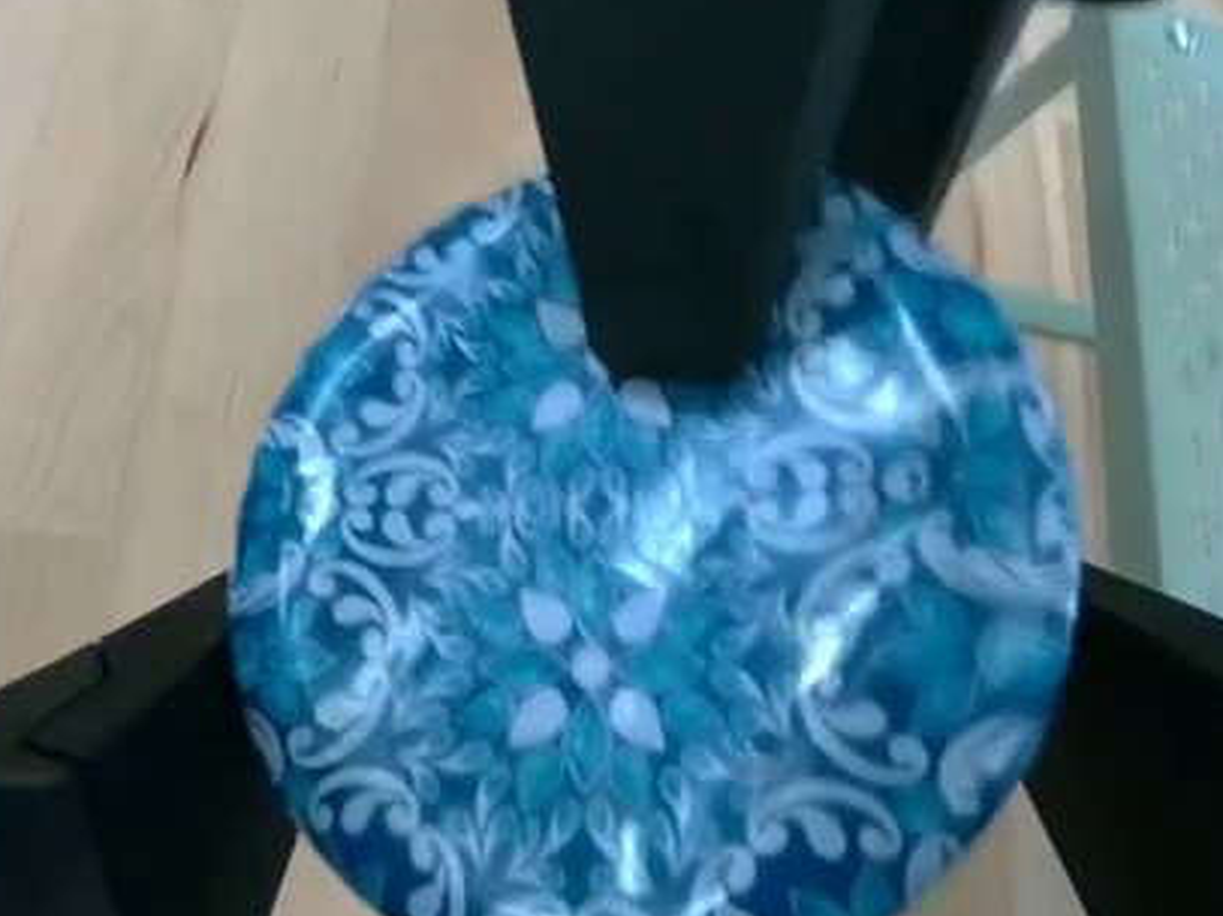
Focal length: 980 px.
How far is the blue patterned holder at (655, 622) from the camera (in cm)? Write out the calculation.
Real span ≈ 6.2 cm
Edges: (239, 564), (1076, 564)
Apparent span = 1076 - 239 = 837 px
Distance = focal length × real span / apparent span = 980 × 6.2 / 837 = 7.3 cm
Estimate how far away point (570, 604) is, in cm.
7.2
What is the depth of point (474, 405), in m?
0.077
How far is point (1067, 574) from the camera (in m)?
0.069
